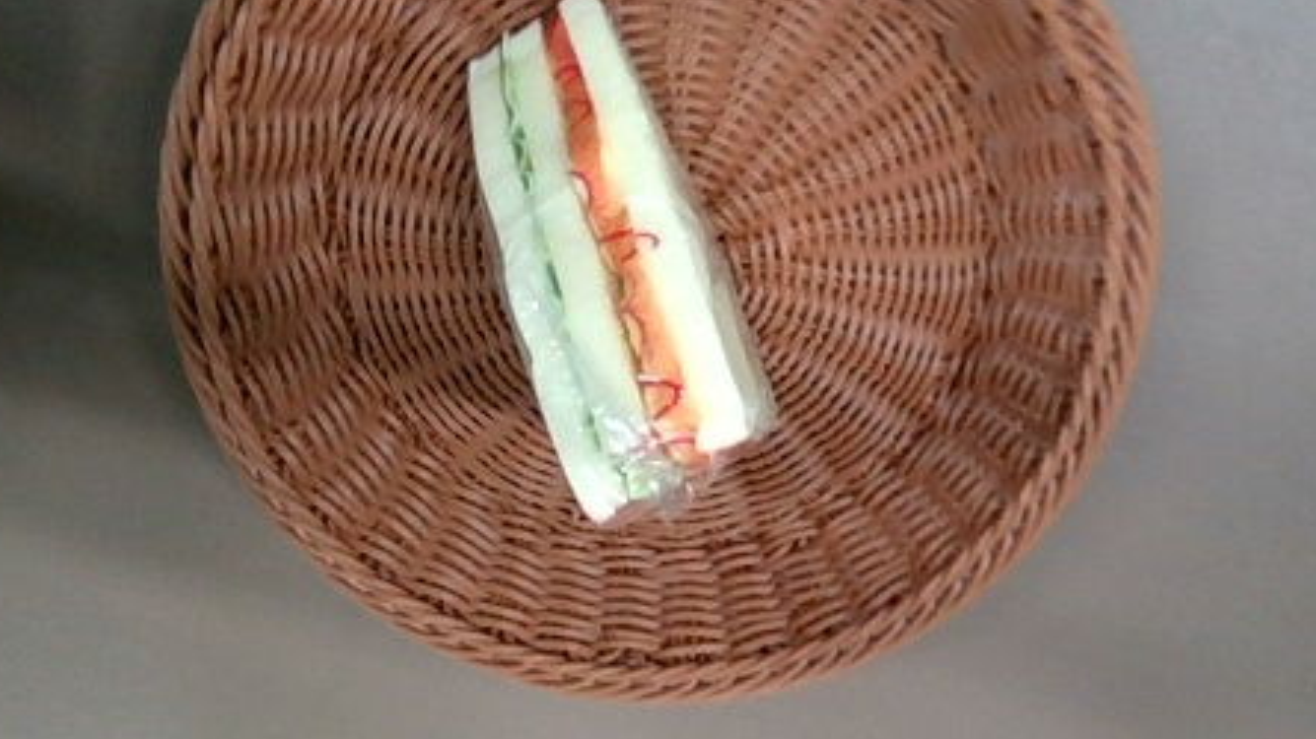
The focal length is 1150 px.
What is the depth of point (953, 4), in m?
0.34
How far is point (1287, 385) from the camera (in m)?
0.42
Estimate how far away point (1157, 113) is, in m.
0.38
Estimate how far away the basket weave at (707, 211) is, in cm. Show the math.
Real size ≈ 28.7 cm
Edge pixels: (169, 272), (1151, 162)
Size in pixels = sqrt((1151 - 169)^2 + (272 - 162)^2) = 988 px
Distance = focal length * real size / size in pixels = 1150 * 28.7 / 988 = 33.4 cm
